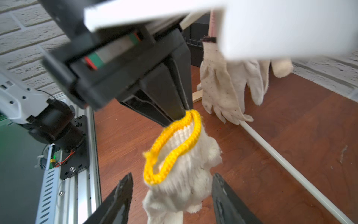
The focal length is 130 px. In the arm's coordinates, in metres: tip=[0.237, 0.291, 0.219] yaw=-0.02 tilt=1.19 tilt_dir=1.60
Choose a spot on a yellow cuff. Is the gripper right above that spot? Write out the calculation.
Yellow cuff: pixel (174, 154)
Where the gripper would land: (173, 181)
Error right in the picture: about 0.003 m
Error up in the picture: about 0.011 m
Picture right, in the arm's axes = (cos(yaw), sin(yaw)) = (cos(-0.02), sin(-0.02)) = (1.000, -0.020)
Picture up, in the arm's axes = (-sin(yaw), cos(yaw)) = (0.020, 1.000)
Move = error right * picture right + error up * picture up = 0.003 * (1.000, -0.020) + 0.011 * (0.020, 1.000) = (0.003, 0.011) m
Goal = tip + move = (0.237, 0.291) + (0.003, 0.011) = (0.240, 0.302) m
Distance to move = sqrt(0.003^2 + 0.011^2) = 0.011 m
Lined up (within 0.02 m)? 0.011 < 0.02, so yes
